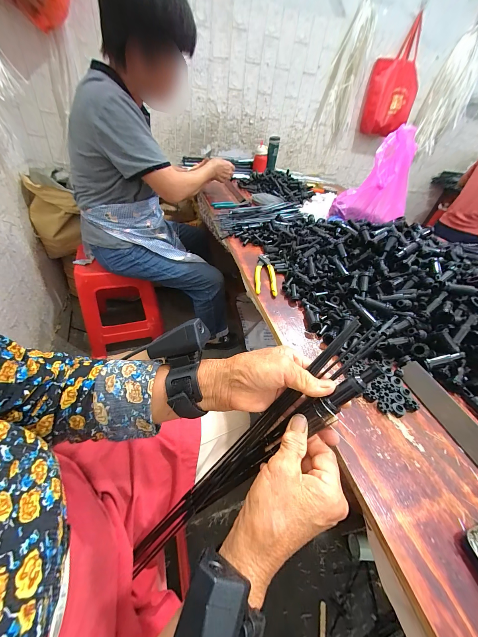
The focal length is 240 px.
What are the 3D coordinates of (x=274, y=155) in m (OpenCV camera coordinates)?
(0.207, -0.961, 1.413)

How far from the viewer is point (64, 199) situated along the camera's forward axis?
3.411ft

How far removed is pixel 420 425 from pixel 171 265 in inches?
35.08

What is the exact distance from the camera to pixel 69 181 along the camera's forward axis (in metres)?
1.195

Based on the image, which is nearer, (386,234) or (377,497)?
(377,497)

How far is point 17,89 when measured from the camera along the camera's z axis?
870 mm

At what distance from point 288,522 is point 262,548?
0.086ft

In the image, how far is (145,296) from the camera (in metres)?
1.073

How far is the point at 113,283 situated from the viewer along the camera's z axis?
1.002 meters

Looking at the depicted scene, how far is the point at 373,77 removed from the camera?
1.413 m

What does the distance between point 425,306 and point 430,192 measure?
2184mm

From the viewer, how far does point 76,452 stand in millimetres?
365

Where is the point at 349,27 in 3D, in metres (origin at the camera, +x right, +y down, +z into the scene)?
(0.585, -1.547, 1.278)

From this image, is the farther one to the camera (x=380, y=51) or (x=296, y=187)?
(x=380, y=51)

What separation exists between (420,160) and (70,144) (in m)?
2.132

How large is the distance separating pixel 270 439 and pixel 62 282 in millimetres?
1606

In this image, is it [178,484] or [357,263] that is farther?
[357,263]

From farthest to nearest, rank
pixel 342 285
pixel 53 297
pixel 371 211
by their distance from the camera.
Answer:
pixel 53 297 > pixel 371 211 > pixel 342 285

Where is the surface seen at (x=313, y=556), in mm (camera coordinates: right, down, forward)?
(237, 762, 768)

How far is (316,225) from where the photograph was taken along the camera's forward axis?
75.3cm

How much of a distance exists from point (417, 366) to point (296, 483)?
326 mm

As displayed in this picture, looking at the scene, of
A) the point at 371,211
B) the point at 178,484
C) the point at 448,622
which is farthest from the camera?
the point at 371,211

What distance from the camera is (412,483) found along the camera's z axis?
290mm
